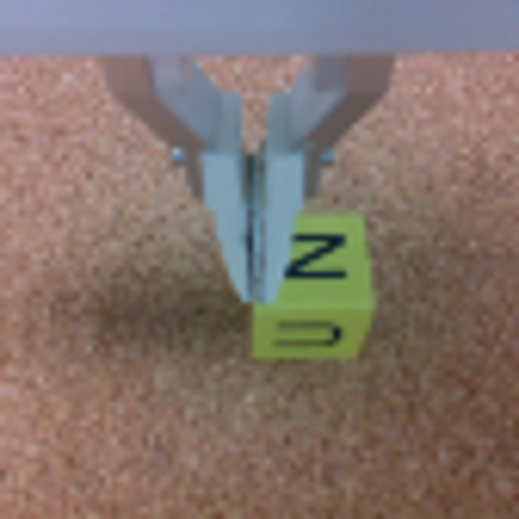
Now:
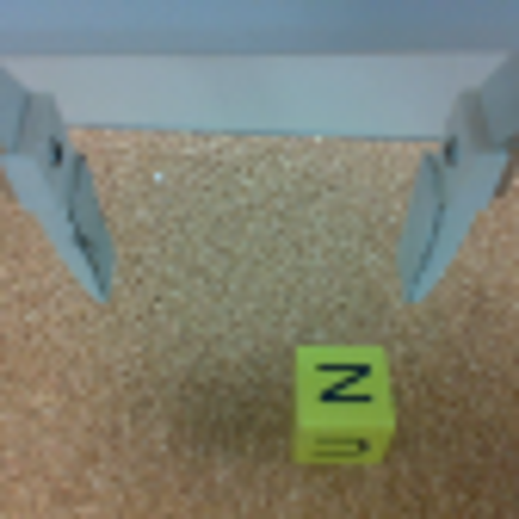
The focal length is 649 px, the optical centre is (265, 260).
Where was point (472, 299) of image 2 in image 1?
[471, 170]
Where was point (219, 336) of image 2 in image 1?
[160, 219]
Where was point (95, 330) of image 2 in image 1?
[9, 214]
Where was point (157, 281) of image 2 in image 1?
[88, 157]
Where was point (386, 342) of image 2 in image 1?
[366, 217]
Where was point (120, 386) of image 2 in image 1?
[37, 276]
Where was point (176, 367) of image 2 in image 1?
[108, 254]
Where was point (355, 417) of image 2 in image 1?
[324, 294]
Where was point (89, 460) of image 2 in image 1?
out of view
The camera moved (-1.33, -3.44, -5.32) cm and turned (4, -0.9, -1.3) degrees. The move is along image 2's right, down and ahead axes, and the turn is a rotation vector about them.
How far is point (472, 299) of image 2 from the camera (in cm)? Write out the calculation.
Match in image 1: (471, 170)
Lens distortion: small
Corrected for the turn = (471, 170) rotated by (-4, 0.9, 1.3) degrees = (482, 220)
Shift in y = 220 − 299 = -79 px
Pixels from centre = 220 − 260 = -40 px
Depth = (focal length × move down − pixels from centre × move ahead) ÷ shift = (649 × (-3.44) − (-40) × (-5.32)) ÷ (-79) = (-2232.56 − 212.8) ÷ (-79) = -2445.36 ÷ (-79) = 31.0 cm
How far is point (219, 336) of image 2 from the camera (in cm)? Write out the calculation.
Match in image 1: (160, 219)
Lens distortion: small
Corrected for the turn = (160, 219) rotated by (-4, 0.9, 1.3) degrees = (171, 262)
Shift in y = 262 − 336 = -74 px
Pixels from centre = 262 − 260 = 2 px
Depth = (focal length × move down − pixels from centre × move ahead) ÷ shift = (649 × (-3.44) − 2 × (-5.32)) ÷ (-74) = (-2232.56 − (-10.64)) ÷ (-74) = -2221.92 ÷ (-74) = 30.0 cm
